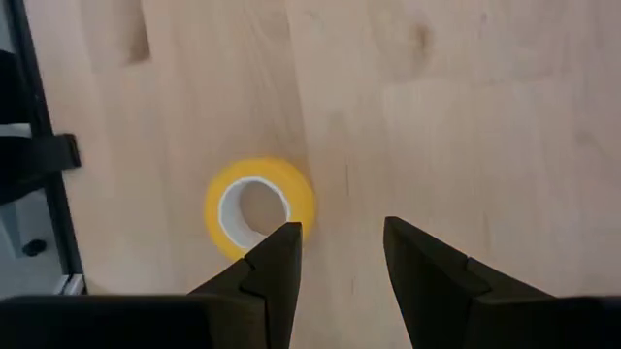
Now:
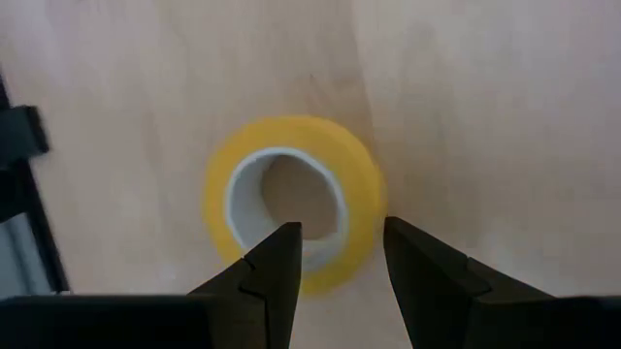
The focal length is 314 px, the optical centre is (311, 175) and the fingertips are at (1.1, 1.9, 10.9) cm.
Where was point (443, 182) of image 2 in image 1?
[350, 201]
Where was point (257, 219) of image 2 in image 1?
[237, 222]
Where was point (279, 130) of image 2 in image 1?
[254, 168]
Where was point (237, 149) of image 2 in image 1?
[228, 178]
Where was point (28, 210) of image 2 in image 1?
[52, 210]
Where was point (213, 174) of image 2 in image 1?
[212, 192]
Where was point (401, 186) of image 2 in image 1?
[325, 203]
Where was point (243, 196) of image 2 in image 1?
[229, 207]
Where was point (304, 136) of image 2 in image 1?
[269, 170]
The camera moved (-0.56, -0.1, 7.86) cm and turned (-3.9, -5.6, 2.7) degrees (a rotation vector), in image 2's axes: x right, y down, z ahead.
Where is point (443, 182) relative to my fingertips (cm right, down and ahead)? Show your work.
Same point in image 1: (350, 201)
Lens distortion: small
Corrected for the turn = (350, 201) rotated by (3.9, 5.6, -2.7) degrees = (382, 177)
Disparity in x = 382 - 443 = -61 px
Pixels from centre = 382 - 311 = 71 px
Depth = (focal length * move right - pixels from centre * move ahead) / disparity = (314 * (-0.56) - 71 * 7.86) / (-61) = (-175.84 - 558.06) / (-61) = -733.9 / (-61) = 12.0 cm
Right of the camera = (x - centre x) * depth / focal length = (443 - 311) * 12.0 / 314 = 5.0 cm
Down from the camera = (y - centre y) * depth / focal length = (182 - 175) * 12.0 / 314 = 0.3 cm
Offset = (right, down, depth) - fingertips = (5.0, 0.3, 12.0) - (1.1, 1.9, 10.9) = (3.9, -1.6, 1.1) cm
Is that point where the fingertips would close? no
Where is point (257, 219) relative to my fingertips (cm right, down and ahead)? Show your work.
Same point in image 1: (237, 222)
Lens distortion: small, but the point shifts too little to triangulate reliably
Depth: about 13.0 cm
Right of the camera = (x - centre x) * depth / focal length = (257 - 311) * 13.0 / 314 = -2.2 cm
Down from the camera = (y - centre y) * depth / focal length = (219 - 175) * 13.0 / 314 = 1.8 cm
Offset = (right, down, depth) - fingertips = (-2.2, 1.8, 13.0) - (1.1, 1.9, 10.9) = (-3.3, -0.1, 2.1) cm
Is that point where the fingertips would close? no
